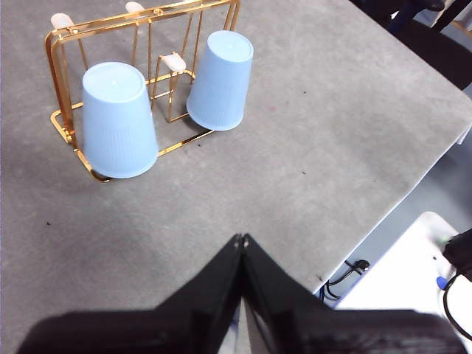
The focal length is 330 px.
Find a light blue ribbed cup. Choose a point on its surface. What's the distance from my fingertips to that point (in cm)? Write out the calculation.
Where the fingertips would meet: pixel (241, 244), depth ~ 13.3 cm
Light blue ribbed cup: pixel (120, 141), depth ~ 34.7 cm
Forward = object depth - fingertip depth = 34.7 - 13.3 = 21.4 cm
Right of the fingertips ~ -12.5 cm
Down from the fingertips ~ -6.4 cm
Distance = sqrt(forward**2 + right**2 + down**2) = sqrt(21.4**2 + (-12.5)**2 + (-6.4)**2) = 25.6 cm
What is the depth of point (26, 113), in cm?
44.9
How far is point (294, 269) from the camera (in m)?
0.43
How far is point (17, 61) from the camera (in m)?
0.49
